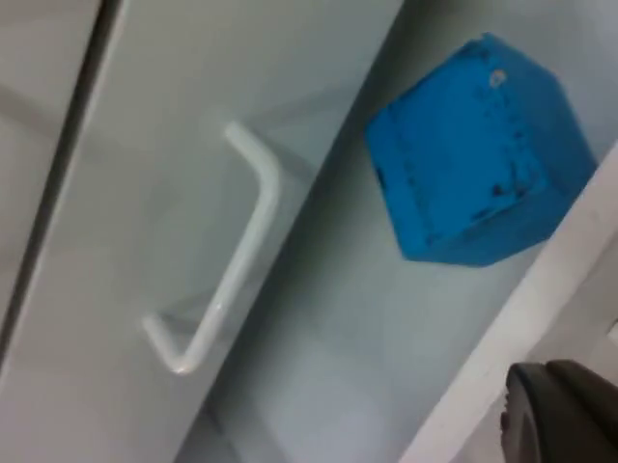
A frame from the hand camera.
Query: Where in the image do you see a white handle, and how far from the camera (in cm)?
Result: column 238, row 259, 16 centimeters
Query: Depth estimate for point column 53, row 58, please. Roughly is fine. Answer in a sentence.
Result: Point column 53, row 58 sits 13 centimeters from the camera.
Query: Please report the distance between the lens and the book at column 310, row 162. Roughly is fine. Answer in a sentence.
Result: I can't tell, because I don't see any book.
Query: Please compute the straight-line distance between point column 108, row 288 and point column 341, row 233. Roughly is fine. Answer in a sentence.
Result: Taking depth into account, point column 108, row 288 and point column 341, row 233 are 14 centimeters apart.
